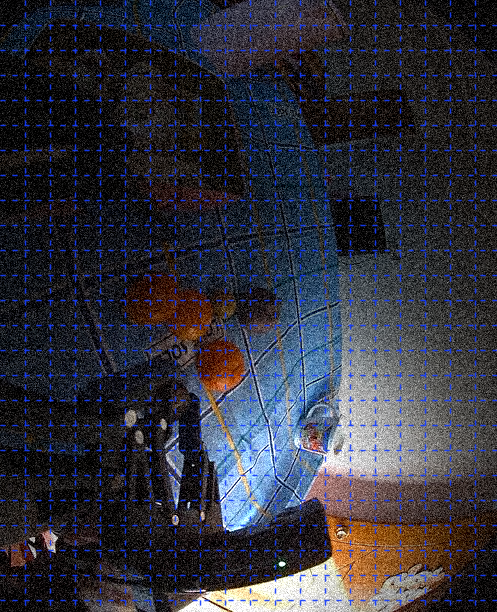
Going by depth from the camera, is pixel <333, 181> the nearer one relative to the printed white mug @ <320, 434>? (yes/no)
No
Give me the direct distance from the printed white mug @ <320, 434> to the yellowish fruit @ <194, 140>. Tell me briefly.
approx 52.0 centimetres
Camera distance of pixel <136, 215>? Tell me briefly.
Looks like 8.3 centimetres.
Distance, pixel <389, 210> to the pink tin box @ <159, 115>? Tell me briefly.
About 228.8 centimetres, straight-line.
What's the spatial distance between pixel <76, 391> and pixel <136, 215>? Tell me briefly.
Around 11.5 centimetres, point to point.
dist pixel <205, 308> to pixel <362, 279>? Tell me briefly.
Around 159.6 centimetres.
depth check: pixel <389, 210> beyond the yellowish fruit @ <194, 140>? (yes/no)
Yes
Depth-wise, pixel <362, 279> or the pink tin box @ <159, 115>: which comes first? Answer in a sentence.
The pink tin box @ <159, 115> is closer to the camera.
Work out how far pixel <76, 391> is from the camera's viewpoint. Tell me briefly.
Roughly 11.5 centimetres.
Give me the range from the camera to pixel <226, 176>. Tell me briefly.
Depth: 19.5 centimetres.
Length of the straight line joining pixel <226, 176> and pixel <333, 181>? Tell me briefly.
About 296.5 centimetres, straight-line.
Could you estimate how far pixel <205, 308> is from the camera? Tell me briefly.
Depth: 17.5 centimetres.
